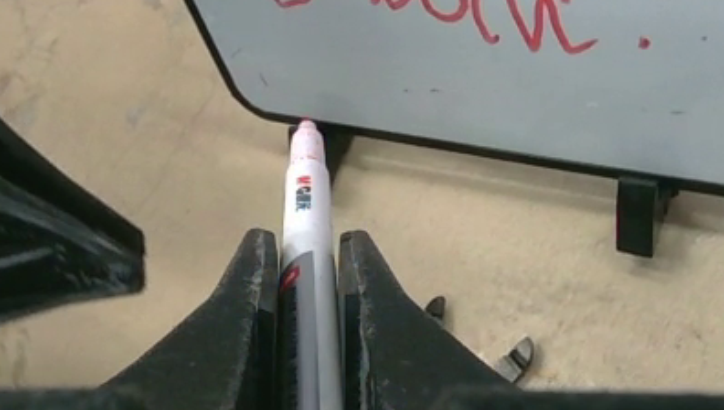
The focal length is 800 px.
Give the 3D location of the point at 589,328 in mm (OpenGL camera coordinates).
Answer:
(84, -46, -302)

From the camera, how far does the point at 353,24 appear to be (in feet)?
1.011

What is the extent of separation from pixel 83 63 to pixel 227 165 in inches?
6.71

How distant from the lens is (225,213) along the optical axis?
411 mm

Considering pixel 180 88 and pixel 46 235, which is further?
pixel 180 88

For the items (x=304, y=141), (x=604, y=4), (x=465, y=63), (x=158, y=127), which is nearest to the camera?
(x=304, y=141)

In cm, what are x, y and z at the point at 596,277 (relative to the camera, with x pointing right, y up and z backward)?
(8.9, -2.7, -30.8)

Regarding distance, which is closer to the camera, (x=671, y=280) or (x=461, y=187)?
(x=671, y=280)

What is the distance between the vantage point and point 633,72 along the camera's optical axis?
258 millimetres

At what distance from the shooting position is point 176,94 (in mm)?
464

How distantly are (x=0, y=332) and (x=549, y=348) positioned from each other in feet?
1.068

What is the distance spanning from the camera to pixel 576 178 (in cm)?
32.6

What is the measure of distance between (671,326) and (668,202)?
0.045 metres

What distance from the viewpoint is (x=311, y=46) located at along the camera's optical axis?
33.1 centimetres

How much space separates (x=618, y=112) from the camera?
27.4 centimetres

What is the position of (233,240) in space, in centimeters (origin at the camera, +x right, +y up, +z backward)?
(-6.6, -1.8, -40.1)

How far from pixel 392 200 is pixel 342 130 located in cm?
3.9

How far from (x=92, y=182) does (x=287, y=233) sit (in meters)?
0.355

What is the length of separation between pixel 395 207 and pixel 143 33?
9.33 inches

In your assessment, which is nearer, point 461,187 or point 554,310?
point 554,310

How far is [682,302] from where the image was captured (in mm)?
290

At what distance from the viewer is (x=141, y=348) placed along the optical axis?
40.3 cm

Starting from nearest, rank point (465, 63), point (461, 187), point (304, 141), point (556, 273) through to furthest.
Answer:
point (304, 141), point (465, 63), point (556, 273), point (461, 187)
